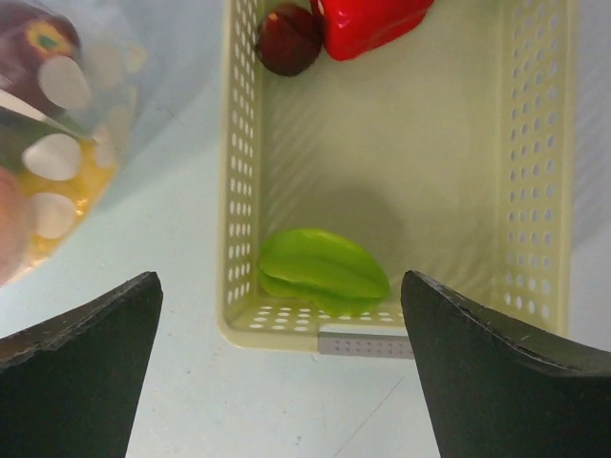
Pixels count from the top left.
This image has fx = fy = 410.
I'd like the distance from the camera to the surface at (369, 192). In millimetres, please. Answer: 333
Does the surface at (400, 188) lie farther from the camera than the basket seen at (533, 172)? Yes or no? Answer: yes
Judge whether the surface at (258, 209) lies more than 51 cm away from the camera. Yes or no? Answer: no
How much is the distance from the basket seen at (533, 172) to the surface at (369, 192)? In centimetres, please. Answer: 11.3
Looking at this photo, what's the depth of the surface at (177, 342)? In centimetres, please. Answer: 34.5
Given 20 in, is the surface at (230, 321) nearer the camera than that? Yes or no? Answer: yes
